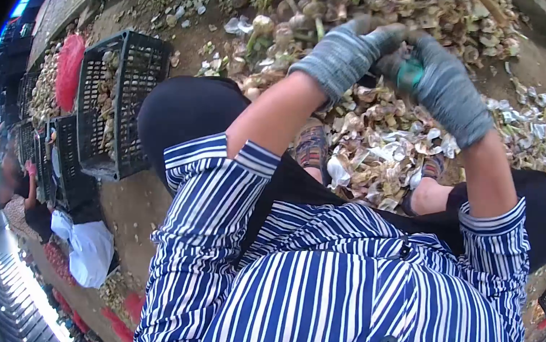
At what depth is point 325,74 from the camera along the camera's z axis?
176mm

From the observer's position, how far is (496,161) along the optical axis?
126mm

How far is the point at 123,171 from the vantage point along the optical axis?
561mm

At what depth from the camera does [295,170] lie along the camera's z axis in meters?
0.33

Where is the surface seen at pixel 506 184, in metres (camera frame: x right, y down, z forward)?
(0.227, 0.007, 0.125)

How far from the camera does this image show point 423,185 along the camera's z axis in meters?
0.45

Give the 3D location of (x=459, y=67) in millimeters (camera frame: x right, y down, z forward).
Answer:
(169, -105, 137)

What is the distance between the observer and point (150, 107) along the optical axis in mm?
233

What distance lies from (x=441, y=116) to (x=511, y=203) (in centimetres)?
12.9

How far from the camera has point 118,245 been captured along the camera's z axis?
3.598 feet

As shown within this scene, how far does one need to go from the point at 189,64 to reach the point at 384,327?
0.80 metres

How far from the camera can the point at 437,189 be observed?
0.40m

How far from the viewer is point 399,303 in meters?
0.12

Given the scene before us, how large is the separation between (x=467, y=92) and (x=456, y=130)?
4.0cm

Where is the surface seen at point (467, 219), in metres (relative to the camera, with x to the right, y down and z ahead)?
(0.228, 0.054, 0.183)

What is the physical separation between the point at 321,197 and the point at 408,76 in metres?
0.21
